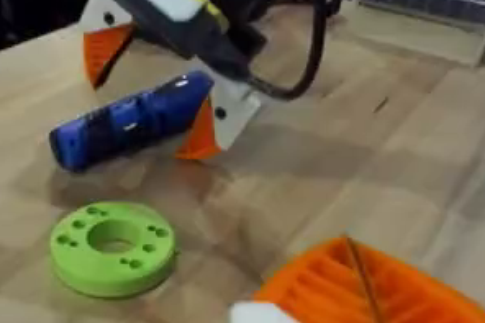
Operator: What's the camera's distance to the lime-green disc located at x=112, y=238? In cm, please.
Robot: It's roughly 44.4 cm from the lens.
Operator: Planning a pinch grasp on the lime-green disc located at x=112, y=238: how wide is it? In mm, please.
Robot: About 85 mm across.
